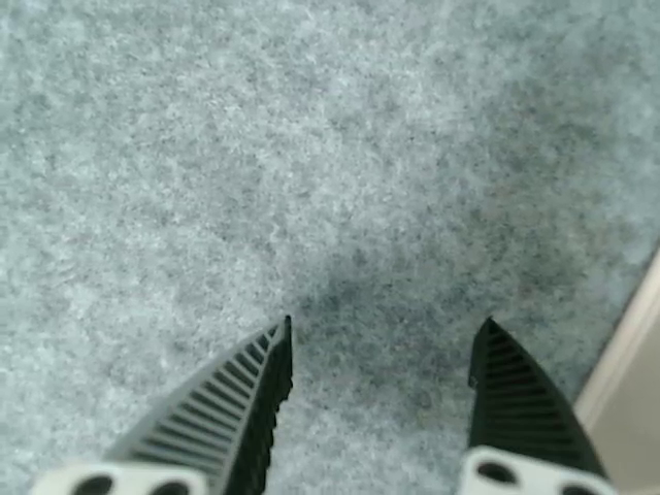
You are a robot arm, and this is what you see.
Say the depth of the spot at (296, 210). Measure in metres. Answer in JSON.

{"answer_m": 0.138}

Say the depth of the spot at (141, 183). Measure in metres. Answer in JSON.

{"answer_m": 0.137}

Say the depth of the spot at (312, 99). Measure in metres. Answer in JSON.

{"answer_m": 0.130}

Say the depth of the spot at (541, 264). Measure in metres. Answer in JSON.

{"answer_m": 0.140}

